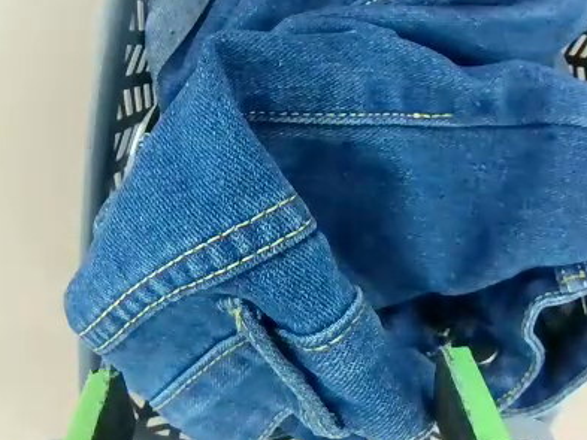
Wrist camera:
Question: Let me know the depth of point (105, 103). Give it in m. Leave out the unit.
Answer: 0.19

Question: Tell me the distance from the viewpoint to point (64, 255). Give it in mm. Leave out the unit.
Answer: 343

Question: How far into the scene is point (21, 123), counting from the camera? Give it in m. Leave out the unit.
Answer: 0.31

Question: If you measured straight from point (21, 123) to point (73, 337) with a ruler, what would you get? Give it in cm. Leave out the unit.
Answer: 16

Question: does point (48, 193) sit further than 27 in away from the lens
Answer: no

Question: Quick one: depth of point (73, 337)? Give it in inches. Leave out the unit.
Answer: 14

